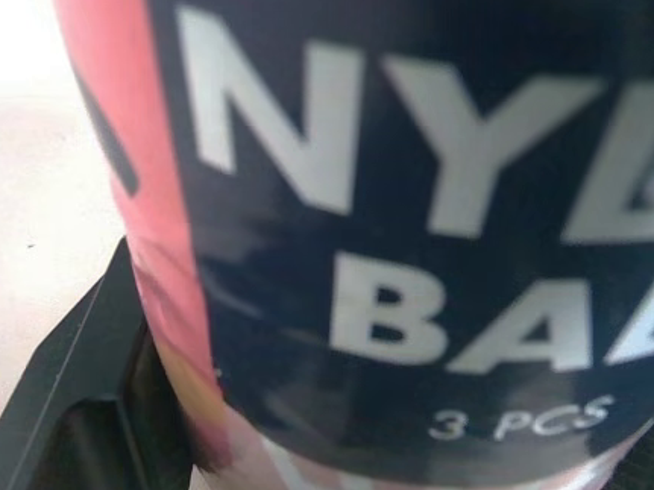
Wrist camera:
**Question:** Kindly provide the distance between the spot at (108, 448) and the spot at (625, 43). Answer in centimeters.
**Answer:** 6

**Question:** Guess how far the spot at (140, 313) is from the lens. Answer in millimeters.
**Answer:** 65

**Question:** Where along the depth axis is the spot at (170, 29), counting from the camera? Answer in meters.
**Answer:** 0.04

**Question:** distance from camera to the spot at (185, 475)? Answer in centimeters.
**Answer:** 7

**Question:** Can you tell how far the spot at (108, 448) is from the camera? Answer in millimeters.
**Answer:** 61

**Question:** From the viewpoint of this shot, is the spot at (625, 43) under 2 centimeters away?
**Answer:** no

